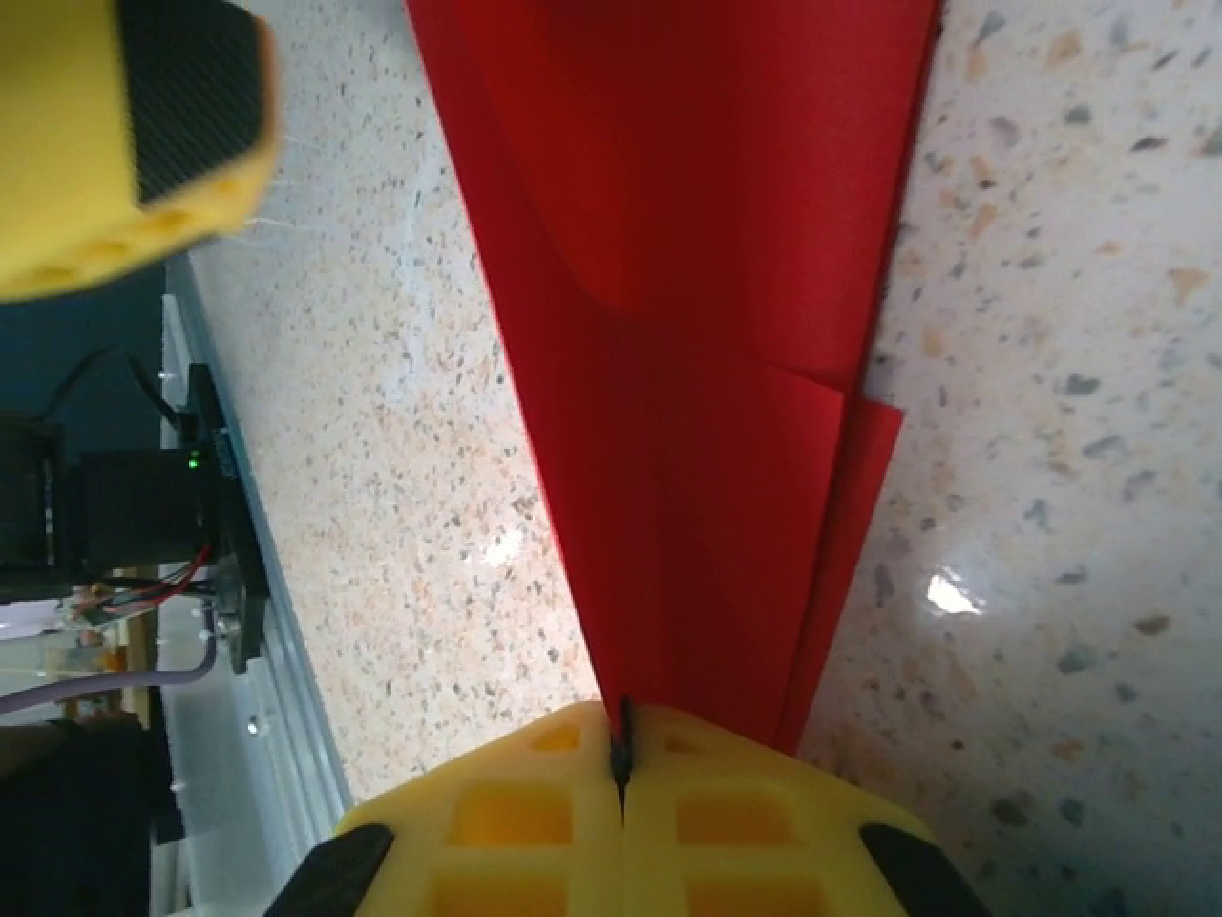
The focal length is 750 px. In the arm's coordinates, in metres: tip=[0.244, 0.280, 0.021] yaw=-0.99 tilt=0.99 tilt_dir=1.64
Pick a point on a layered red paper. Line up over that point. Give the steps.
Layered red paper: pixel (707, 287)
Where the gripper would land: (713, 716)
Error right in the image: about 0.006 m
Error up in the image: about 0.057 m
Image right, in the arm's axes = (cos(yaw), sin(yaw)) = (cos(-0.99), sin(-0.99)) = (0.549, -0.836)
Image up, in the arm's axes = (-sin(yaw), cos(yaw)) = (0.836, 0.549)
Move = error right * image right + error up * image up = 0.006 * (0.549, -0.836) + 0.057 * (0.836, 0.549) = (0.051, 0.026) m
Target = tip + move = (0.244, 0.280) + (0.051, 0.026) = (0.295, 0.306) m
Distance to move = sqrt(0.051^2 + 0.026^2) = 0.057 m
Already lined up (within 0.02 m)? 0.057 >= 0.02, so no
